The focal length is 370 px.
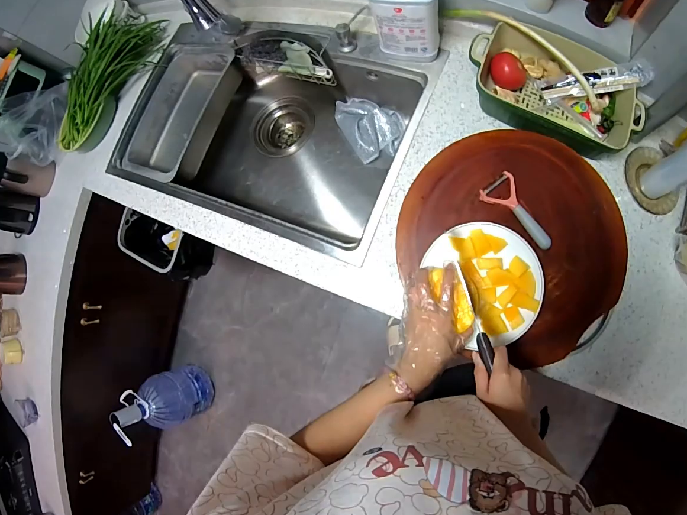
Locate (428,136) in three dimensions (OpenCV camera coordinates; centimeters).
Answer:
(14.9, -22.4, 62.9)

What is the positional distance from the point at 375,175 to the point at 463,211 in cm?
35.5

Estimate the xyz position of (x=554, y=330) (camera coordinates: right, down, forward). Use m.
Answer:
(0.336, 0.112, 0.504)

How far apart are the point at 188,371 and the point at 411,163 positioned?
136.4 centimetres

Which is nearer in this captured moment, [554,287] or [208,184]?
[554,287]

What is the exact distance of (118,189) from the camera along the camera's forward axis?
0.812 metres

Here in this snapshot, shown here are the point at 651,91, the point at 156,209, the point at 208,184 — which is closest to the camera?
the point at 651,91

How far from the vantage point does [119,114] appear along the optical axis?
0.837 m

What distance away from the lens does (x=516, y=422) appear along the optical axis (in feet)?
1.261

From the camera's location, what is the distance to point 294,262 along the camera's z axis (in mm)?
665

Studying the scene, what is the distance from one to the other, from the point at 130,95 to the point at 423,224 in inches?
35.09

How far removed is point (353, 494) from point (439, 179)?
1.614 feet

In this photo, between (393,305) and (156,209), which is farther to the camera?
(156,209)

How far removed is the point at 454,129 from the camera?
24.34 inches

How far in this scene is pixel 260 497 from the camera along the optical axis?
260 mm

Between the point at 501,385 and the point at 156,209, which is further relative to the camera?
the point at 156,209

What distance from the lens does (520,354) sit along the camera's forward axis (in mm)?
510

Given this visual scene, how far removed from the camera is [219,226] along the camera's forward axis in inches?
28.00

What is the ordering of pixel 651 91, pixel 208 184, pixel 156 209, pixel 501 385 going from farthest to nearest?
pixel 208 184 → pixel 156 209 → pixel 651 91 → pixel 501 385

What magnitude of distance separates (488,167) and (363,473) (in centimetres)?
50.3

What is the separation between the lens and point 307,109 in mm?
921

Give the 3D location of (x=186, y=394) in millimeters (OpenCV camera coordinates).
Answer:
(-684, 554, 1359)

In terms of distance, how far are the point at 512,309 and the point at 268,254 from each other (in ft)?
1.444
